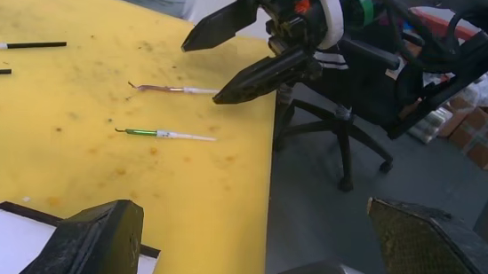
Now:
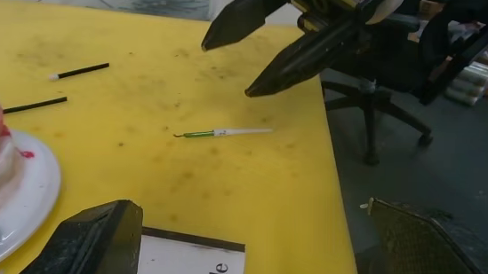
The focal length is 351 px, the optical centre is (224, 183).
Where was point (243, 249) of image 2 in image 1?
[156, 255]
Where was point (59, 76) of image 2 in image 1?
[8, 46]
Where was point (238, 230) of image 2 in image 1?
[157, 236]
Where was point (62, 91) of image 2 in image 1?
[8, 63]
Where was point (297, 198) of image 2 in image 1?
[224, 211]
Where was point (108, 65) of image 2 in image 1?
[65, 44]
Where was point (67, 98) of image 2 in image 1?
[11, 71]
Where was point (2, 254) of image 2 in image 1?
out of view
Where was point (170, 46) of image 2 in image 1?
[135, 37]
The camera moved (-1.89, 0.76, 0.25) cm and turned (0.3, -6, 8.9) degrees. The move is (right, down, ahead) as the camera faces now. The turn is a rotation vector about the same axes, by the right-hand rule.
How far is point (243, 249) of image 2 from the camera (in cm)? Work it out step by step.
Match in image 1: (156, 255)
Lens distortion: small
Without the rotation = (156, 255) rotated by (-0.3, 6, -8.9) degrees = (205, 263)
Disparity in x = 205 - 243 = -38 px
Pixels from centre = 205 - 224 = -19 px
Depth = (focal length * move right - pixels from centre * move ahead) / disparity = (351 * (-1.89) - (-19) * 0.25) / (-38) = (-663.39 - (-4.75)) / (-38) = -658.64 / (-38) = 17.3 cm
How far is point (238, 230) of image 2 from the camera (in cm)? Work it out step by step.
Match in image 1: (157, 236)
Lens distortion: small
Without the rotation = (157, 236) rotated by (-0.3, 6, -8.9) degrees = (203, 244)
Disparity in x = 203 - 238 = -35 px
Pixels from centre = 203 - 224 = -21 px
Depth = (focal length * move right - pixels from centre * move ahead) / disparity = (351 * (-1.89) - (-21) * 0.25) / (-35) = (-663.39 - (-5.25)) / (-35) = -658.14 / (-35) = 18.8 cm
